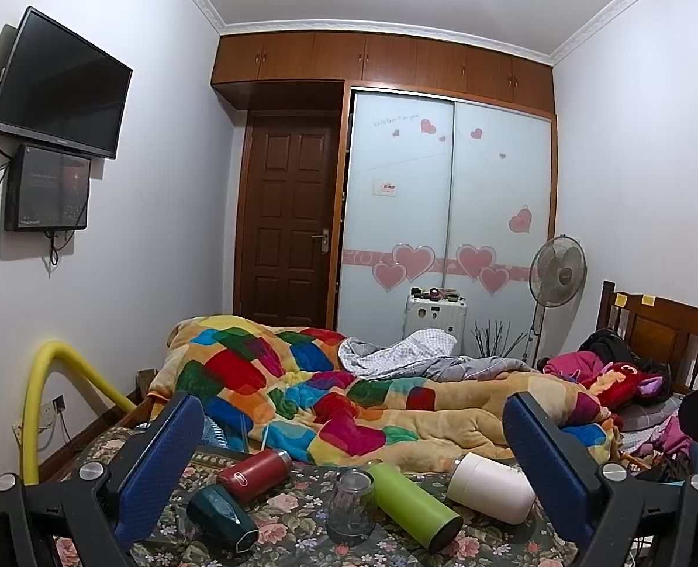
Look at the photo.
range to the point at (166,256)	6.5 feet
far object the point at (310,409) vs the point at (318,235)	The point at (318,235)
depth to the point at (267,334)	4.0 feet
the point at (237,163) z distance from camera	9.4 feet
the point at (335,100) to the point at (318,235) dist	3.6 feet
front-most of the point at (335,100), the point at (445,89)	The point at (445,89)
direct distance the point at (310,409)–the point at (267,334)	1.2 feet
